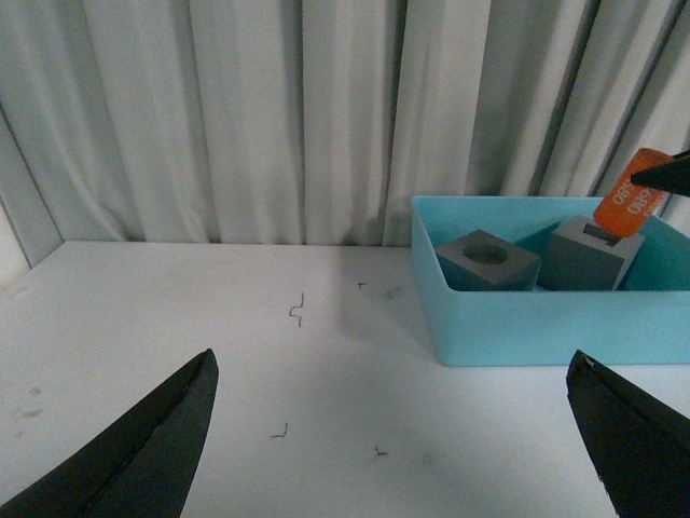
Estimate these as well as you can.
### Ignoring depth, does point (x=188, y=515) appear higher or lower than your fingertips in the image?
In the image, point (x=188, y=515) appears lower than the fingertips.

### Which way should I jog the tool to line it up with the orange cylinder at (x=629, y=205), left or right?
The orange cylinder at (x=629, y=205)? right.

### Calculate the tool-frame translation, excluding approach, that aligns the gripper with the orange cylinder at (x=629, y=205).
You'd move 8.7 inches right and 2.4 inches down.

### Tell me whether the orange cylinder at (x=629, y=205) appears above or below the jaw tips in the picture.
The orange cylinder at (x=629, y=205) appears above the jaw tips in the picture.

